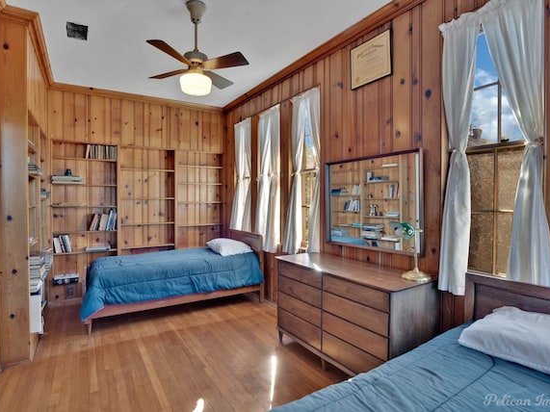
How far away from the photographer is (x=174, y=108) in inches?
206

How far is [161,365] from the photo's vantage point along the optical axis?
2748 mm

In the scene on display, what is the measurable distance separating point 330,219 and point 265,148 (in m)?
1.56

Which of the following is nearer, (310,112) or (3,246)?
(3,246)

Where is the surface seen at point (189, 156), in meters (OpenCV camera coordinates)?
(-1.36, -0.79, 5.40)

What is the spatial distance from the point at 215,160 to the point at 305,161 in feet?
7.64

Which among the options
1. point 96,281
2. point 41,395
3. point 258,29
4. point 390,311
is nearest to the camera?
point 390,311

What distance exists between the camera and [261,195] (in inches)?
174

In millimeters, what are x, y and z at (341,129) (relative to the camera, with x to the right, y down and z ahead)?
(632, -725, 3170)

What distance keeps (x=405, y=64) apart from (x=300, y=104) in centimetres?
135

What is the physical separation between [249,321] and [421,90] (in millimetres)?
2793

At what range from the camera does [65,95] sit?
4.51m

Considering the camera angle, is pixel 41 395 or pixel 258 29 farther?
pixel 258 29

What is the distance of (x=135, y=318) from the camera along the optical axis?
3.87 meters

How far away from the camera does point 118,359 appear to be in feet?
9.40

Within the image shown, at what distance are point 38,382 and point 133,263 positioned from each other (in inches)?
61.3

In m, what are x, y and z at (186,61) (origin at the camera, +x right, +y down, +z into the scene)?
(-0.70, -1.15, 2.68)

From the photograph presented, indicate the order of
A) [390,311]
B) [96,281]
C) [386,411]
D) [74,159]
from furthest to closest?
[74,159]
[96,281]
[390,311]
[386,411]

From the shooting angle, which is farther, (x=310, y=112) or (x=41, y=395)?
(x=310, y=112)

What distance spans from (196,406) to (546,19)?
3053 mm

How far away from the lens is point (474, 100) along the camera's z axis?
217 centimetres

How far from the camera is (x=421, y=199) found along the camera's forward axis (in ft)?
7.86

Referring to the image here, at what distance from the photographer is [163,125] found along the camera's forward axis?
514cm
